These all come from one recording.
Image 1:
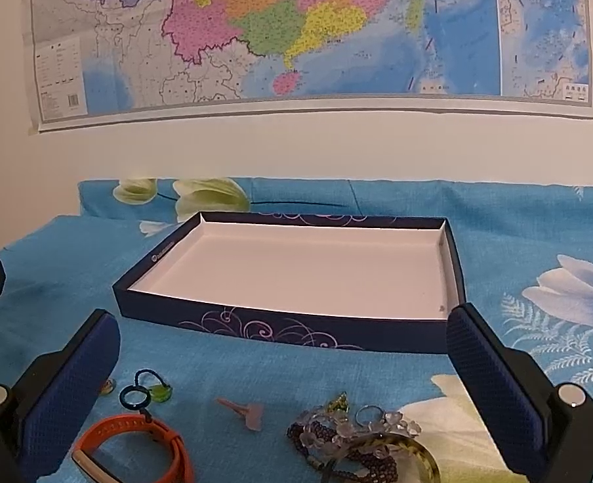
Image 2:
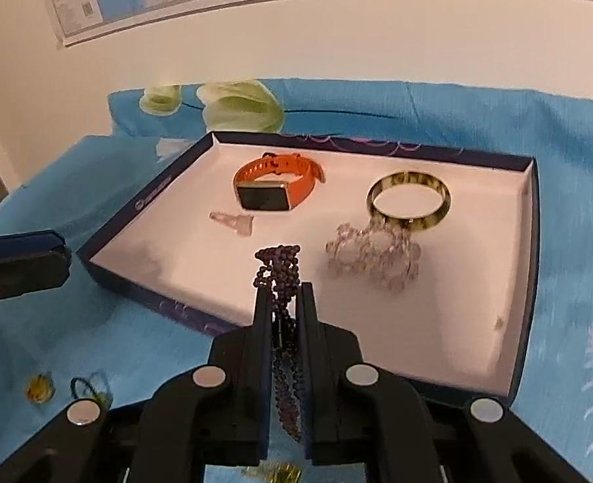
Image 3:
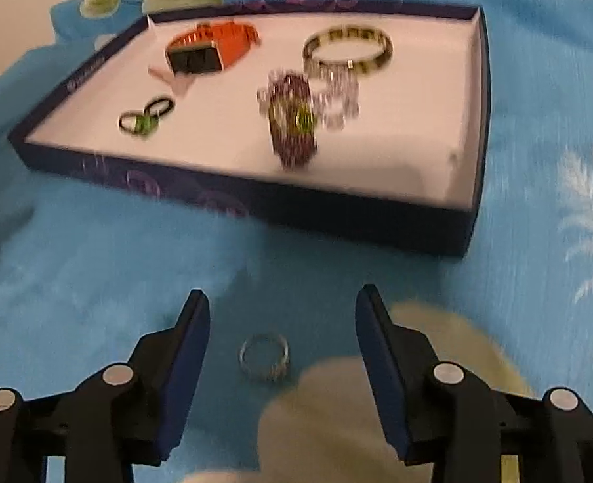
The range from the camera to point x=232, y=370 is 14.1cm.
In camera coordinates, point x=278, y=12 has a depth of 27.7cm.
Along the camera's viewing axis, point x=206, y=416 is 13.1cm out.
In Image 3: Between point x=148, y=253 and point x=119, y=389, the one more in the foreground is point x=119, y=389.
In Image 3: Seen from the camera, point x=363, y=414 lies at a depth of 12.3cm.
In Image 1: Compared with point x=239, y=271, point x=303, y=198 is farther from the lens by 11.8cm.
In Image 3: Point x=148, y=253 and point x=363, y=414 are 11.9cm apart.
